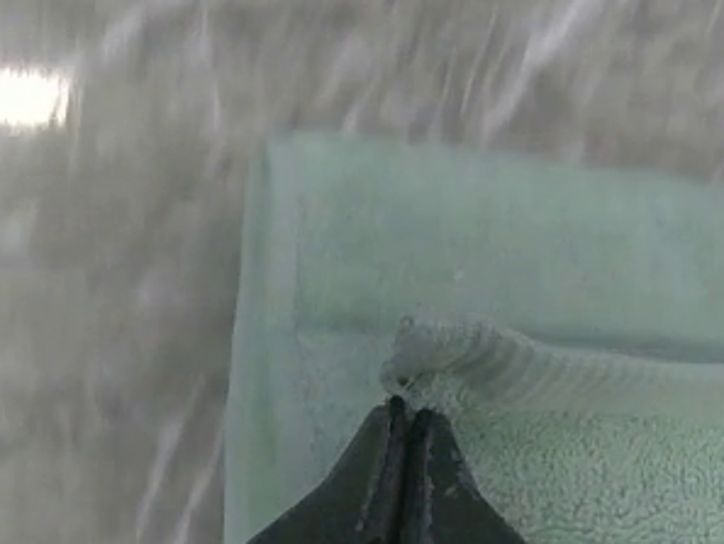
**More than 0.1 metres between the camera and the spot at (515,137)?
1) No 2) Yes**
2

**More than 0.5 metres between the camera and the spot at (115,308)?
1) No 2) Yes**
1

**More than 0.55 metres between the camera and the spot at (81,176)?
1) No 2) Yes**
1

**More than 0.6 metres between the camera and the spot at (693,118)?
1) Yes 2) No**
2

